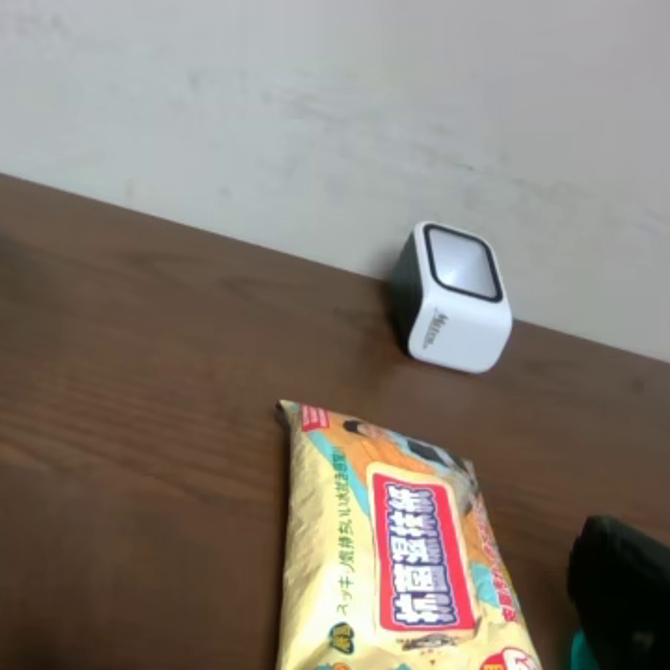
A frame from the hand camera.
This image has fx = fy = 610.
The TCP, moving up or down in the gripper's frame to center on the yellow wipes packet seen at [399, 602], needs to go 0.15 m down.
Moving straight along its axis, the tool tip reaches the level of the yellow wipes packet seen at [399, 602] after 0.12 m.
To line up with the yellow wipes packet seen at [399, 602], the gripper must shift right.
